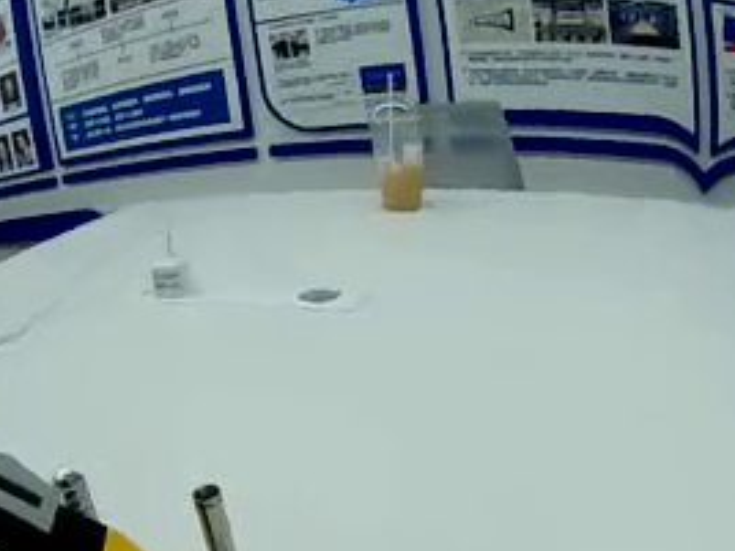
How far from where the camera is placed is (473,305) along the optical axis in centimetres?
53.2

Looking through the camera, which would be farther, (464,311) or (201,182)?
(201,182)

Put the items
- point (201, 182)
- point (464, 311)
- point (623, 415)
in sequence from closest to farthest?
point (623, 415)
point (464, 311)
point (201, 182)

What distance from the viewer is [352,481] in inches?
11.70

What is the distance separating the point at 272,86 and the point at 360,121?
0.405 meters

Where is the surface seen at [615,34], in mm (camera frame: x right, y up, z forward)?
(937, 899, 1858)

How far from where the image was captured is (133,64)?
2.441m

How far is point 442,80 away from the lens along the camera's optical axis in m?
2.122

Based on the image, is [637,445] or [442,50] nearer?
[637,445]

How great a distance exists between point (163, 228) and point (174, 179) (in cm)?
177.4

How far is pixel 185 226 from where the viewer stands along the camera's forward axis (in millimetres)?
981

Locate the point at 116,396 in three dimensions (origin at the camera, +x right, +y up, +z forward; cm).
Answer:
(-18.9, -9.0, 40.1)

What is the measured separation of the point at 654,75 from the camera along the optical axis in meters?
1.863

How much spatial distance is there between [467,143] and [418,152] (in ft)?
3.180

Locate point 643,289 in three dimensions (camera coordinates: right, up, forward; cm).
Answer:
(28.8, -0.5, 55.3)

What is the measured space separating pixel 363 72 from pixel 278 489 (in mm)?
2116

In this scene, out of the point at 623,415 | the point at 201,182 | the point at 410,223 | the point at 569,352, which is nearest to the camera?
the point at 623,415

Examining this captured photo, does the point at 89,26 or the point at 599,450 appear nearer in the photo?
the point at 599,450

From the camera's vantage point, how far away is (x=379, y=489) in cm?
28.9

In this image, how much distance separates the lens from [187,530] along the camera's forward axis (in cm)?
25.9

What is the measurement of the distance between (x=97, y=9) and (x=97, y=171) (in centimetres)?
86.0

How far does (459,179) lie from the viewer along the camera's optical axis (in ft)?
6.004

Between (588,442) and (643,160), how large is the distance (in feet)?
6.530
